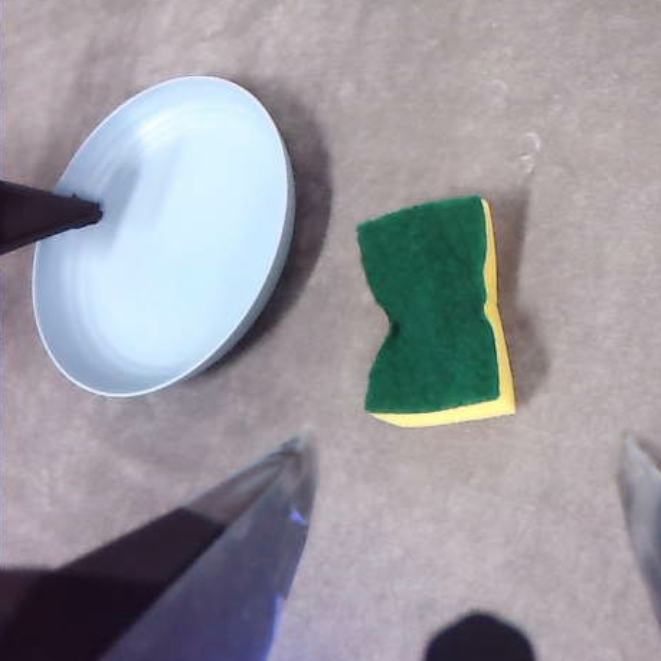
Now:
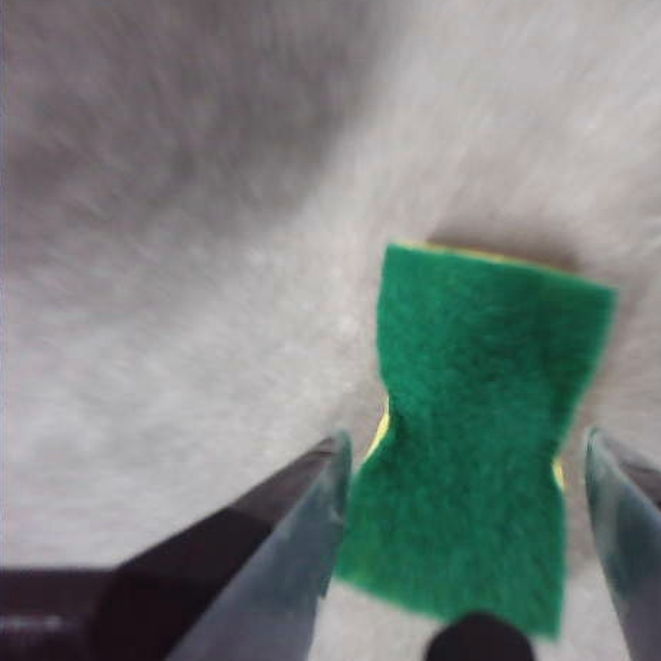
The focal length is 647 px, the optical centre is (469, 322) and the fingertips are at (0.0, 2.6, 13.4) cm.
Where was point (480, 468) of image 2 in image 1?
[437, 323]
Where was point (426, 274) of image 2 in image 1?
[380, 231]
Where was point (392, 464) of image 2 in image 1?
[391, 344]
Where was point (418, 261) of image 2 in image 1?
[374, 227]
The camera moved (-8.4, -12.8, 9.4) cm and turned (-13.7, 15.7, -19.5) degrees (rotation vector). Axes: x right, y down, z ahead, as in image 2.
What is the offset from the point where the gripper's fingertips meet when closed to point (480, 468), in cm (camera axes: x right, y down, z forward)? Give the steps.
Same point in image 1: (437, 323)
Lens distortion: small
Corrected for the turn = (437, 323) rotated by (13.7, -15.7, 19.5) degrees = (280, 119)
Disparity in y = 119 - 468 = -349 px
Pixels from centre = 119 - 322 = -203 px
Depth = (focal length · move down - pixels from centre · move ahead) / disparity = (647 · (-12.8) - (-203) · 9.4) / (-349) = (-8281.6 - (-1908.2)) / (-349) = -6373.4 / (-349) = 18.3 cm
Right of the camera = (x - centre x) · depth / focal length = (480 - 469) · 18.3 / 647 = 0.3 cm
Down from the camera = (y - centre y) · depth / focal length = (468 - 322) · 18.3 / 647 = 4.1 cm
Offset = (right, down, depth) - fingertips = (0.3, 4.1, 18.3) - (0.0, 2.6, 13.4) = (0.3, 1.5, 4.9) cm
Between the fingers? no
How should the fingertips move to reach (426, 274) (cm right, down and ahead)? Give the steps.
Same point in image 1: (380, 231)
Lens distortion: small
Corrected for the turn = (380, 231) rotated by (13.7, -15.7, 19.5) degrees = (247, -9)
Disparity in y = -9 - 274 = -283 px
Pixels from centre = -9 - 322 = -331 px
Depth = (focal length · move down - pixels from centre · move ahead) / disparity = (647 · (-12.8) - (-331) · 9.4) / (-283) = (-8281.6 - (-3111.4)) / (-283) = -5170.2 / (-283) = 18.3 cm
Right of the camera = (x - centre x) · depth / focal length = (426 - 469) · 18.3 / 647 = -1.2 cm
Down from the camera = (y - centre y) · depth / focal length = (274 - 322) · 18.3 / 647 = -1.4 cm
Offset = (right, down, depth) - fingertips = (-1.2, -1.4, 18.3) - (0.0, 2.6, 13.4) = (-1.2, -4.0, 4.9) cm
Between the fingers? no
